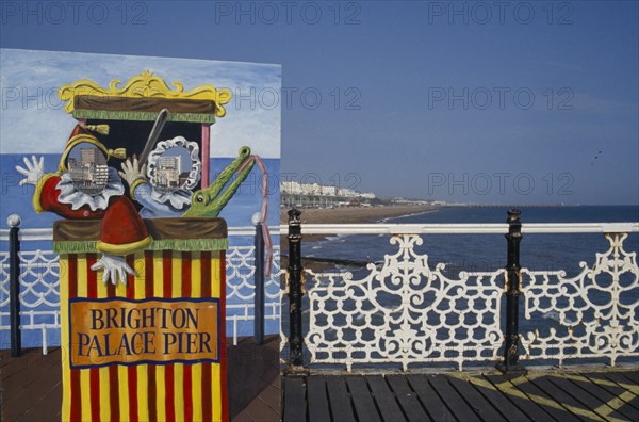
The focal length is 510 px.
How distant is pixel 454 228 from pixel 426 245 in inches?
1483

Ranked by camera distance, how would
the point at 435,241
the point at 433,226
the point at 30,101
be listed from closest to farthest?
the point at 30,101
the point at 433,226
the point at 435,241

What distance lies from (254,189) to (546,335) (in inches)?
504

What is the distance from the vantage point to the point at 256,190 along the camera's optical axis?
2482 mm

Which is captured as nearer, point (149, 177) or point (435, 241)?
point (149, 177)

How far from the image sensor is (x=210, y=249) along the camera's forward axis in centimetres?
248

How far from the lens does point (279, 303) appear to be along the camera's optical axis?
8.53ft

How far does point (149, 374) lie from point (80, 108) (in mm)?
1323

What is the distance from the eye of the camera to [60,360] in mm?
2412

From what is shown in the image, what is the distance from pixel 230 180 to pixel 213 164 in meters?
0.11

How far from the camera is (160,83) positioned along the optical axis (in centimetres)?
240

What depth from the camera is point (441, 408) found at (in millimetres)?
3365

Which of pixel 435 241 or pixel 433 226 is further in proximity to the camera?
pixel 435 241

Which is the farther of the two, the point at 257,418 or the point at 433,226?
the point at 433,226

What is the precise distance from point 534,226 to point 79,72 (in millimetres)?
3398

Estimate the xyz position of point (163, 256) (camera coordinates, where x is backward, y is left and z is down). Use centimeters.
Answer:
(-246, 76, 22)

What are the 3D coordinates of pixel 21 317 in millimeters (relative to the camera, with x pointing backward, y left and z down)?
(-2342, 1379, 491)

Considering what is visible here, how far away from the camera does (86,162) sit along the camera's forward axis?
2.33 m

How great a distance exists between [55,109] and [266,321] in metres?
1.42

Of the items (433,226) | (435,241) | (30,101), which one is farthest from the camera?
(435,241)

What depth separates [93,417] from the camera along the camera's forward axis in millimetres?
2463

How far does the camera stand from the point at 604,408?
11.0 feet

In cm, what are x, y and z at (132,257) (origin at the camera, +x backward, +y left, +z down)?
(-242, 90, 22)
